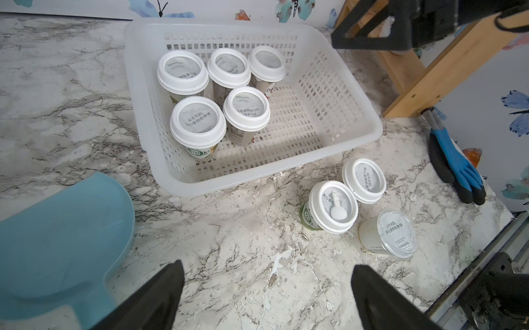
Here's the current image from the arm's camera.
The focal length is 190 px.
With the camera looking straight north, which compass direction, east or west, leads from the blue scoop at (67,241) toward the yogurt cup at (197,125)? east
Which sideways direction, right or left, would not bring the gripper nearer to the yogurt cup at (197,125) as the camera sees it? right
